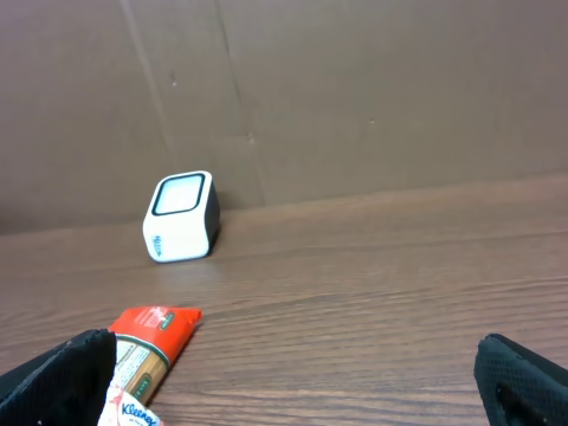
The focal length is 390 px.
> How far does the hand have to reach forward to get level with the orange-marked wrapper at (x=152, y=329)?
Along the gripper's pointing direction, the orange-marked wrapper at (x=152, y=329) lies ahead of the fingertips by 20.6 cm.
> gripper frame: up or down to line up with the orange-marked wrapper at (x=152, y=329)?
To aim directly at the orange-marked wrapper at (x=152, y=329), the end effector must shift, in its own frame, down.
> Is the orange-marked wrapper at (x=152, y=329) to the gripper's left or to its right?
Relative to the end effector, the orange-marked wrapper at (x=152, y=329) falls on the left.
